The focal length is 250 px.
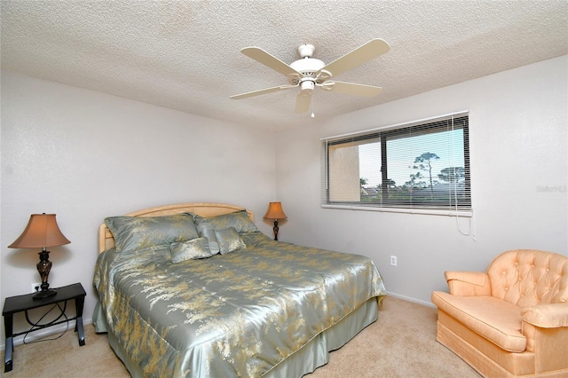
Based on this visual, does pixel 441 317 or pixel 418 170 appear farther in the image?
pixel 418 170

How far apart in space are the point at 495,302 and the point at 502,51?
6.80 ft

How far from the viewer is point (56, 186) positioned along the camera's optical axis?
2.52m

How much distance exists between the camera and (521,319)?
1.78 metres

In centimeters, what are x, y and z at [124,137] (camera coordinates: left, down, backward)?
(187, -60, -297)

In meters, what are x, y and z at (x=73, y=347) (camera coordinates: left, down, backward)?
(1.86, 1.40, -2.24)

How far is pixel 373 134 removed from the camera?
343 cm

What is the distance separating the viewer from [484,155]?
258 cm

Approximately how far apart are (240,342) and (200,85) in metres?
2.38

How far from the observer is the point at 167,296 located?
172 centimetres

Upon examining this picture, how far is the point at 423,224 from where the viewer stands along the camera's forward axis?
2.98m

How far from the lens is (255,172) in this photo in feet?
14.5

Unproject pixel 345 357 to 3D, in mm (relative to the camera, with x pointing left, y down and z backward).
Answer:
(-500, 1364, -2061)

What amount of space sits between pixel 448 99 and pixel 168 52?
2.83 meters

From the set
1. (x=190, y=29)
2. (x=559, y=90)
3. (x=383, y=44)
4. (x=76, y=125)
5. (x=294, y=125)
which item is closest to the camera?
(x=383, y=44)

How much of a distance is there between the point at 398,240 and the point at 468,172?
1091 mm

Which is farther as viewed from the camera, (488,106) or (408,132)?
(408,132)

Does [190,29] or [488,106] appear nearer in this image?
[190,29]

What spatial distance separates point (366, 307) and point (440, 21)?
2448 mm

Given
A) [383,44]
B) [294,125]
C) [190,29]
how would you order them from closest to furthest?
[383,44] → [190,29] → [294,125]

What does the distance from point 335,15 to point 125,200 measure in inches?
112

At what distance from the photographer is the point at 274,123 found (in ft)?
13.6

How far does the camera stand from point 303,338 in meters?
1.75
